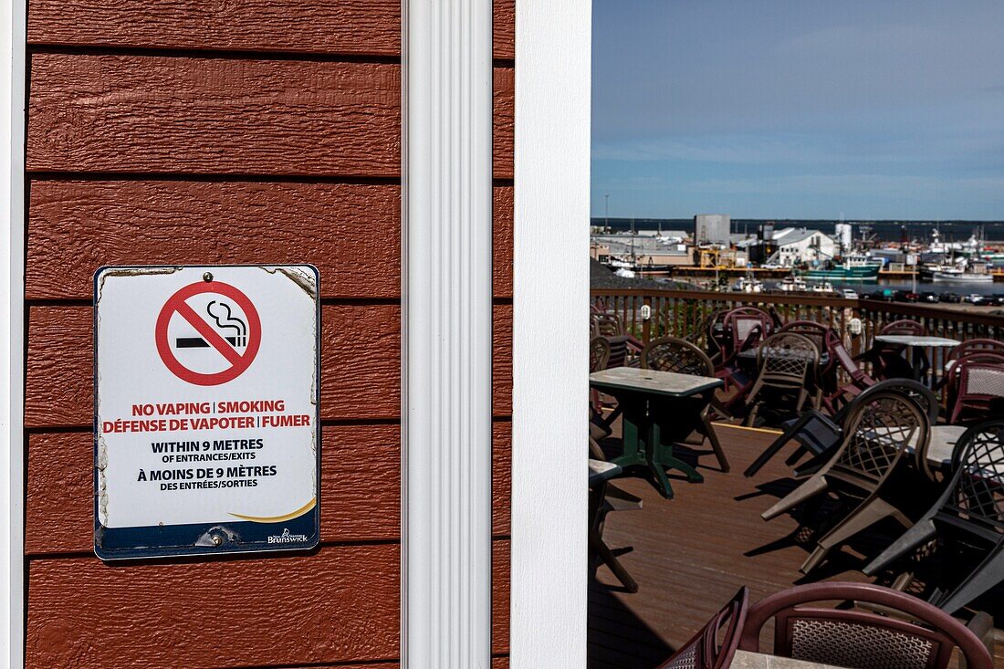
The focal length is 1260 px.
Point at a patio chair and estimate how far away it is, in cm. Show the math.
Location: (831, 427)
Opposite edges: (743, 473), (925, 387)
Apparent span = √((925 - 743)² + (473 - 387)²) = 201 px
True span ≈ 73.2 cm
Depth = focal length · true span / apparent span = 1260 · 73.2 / 201 = 458.9 cm
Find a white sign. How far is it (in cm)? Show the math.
Location: (204, 410)
Opposite edges: (199, 552), (211, 267)
Apparent span = √((211 - 199)² + (552 - 267)²) = 285 px
True span ≈ 42.6 cm
Depth = focal length · true span / apparent span = 1260 · 42.6 / 285 = 188.3 cm
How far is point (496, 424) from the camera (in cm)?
191.1
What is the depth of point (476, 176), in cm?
189.2
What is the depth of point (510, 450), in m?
1.913
